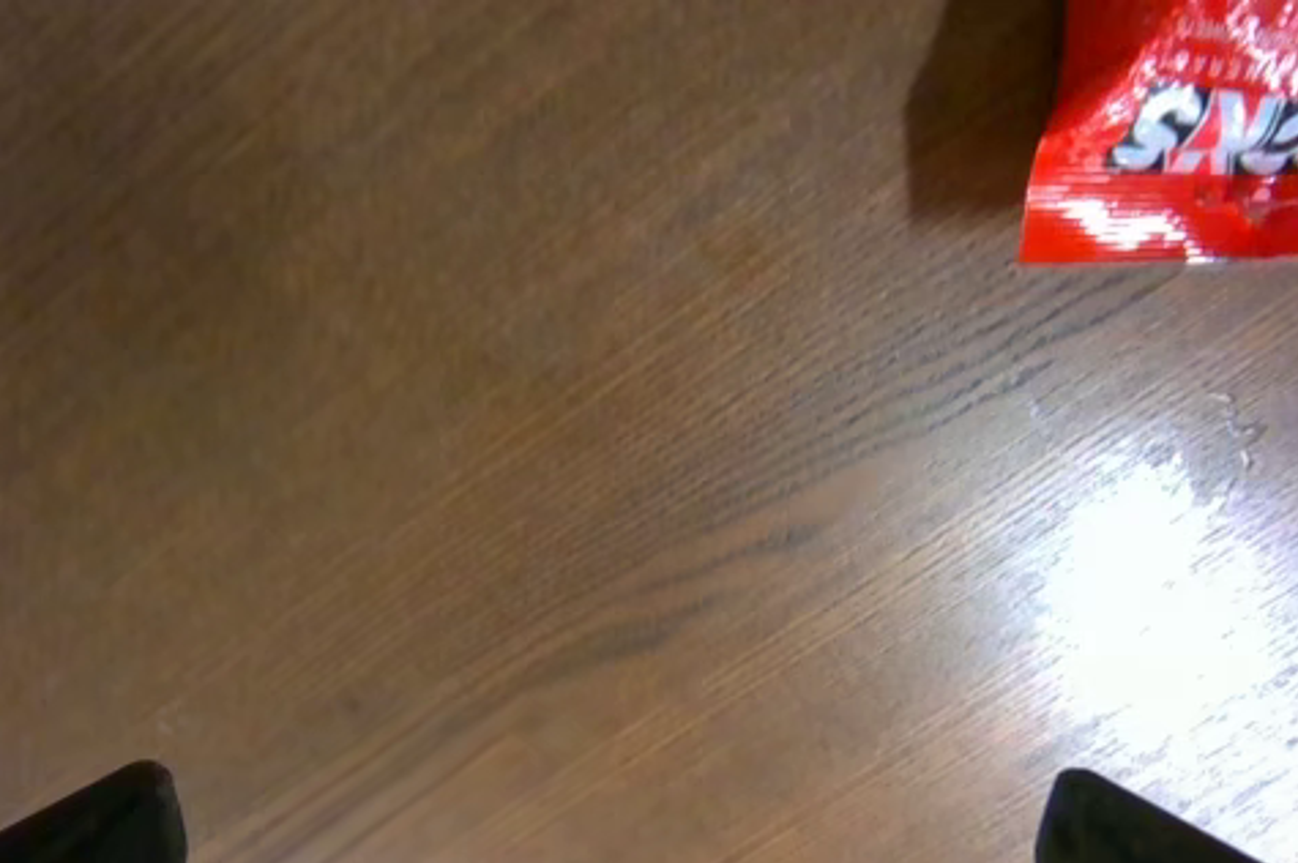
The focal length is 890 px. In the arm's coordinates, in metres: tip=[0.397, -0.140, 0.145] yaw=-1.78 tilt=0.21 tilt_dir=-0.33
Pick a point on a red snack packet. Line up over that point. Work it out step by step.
Red snack packet: at (1261, 113)
Where the gripper would land: (595, 496)
Gap right in the picture ≈ 0.149 m
Gap up in the picture ≈ 0.095 m
Picture right, in the arm's axes = (cos(yaw), sin(yaw)) = (cos(-1.78), sin(-1.78)) = (-0.208, -0.978)
Picture up, in the arm's axes = (-sin(yaw), cos(yaw)) = (0.978, -0.208)
Move = gap right × picture right + gap up × picture up = 0.149 × (-0.208, -0.978) + 0.095 × (0.978, -0.208) = (0.062, -0.165) m
New position = tip + move = (0.397, -0.140) + (0.062, -0.165) = (0.459, -0.305) m
Length of the move = √(0.062² + (-0.165)²) = 0.176 m
Lined up to begin with (within 0.02 m)? 0.176 ≥ 0.02, so no
